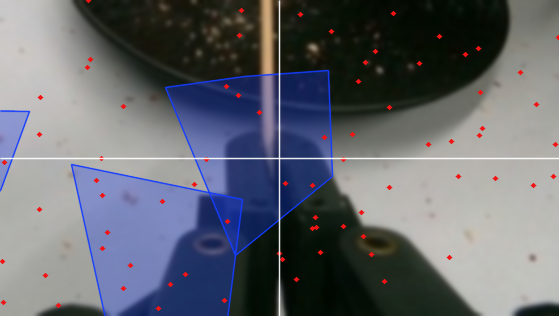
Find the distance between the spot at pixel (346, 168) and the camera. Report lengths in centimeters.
17.5 cm
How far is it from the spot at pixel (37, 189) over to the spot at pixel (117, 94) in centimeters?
5.0 cm
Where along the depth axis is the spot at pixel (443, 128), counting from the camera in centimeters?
19.9 cm
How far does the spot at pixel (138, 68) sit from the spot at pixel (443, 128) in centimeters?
12.9 cm
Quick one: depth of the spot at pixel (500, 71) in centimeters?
23.1 cm
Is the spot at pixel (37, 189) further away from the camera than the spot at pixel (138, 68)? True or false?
false
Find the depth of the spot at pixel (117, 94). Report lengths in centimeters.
17.6 cm
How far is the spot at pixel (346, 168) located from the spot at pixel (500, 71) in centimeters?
10.7 cm
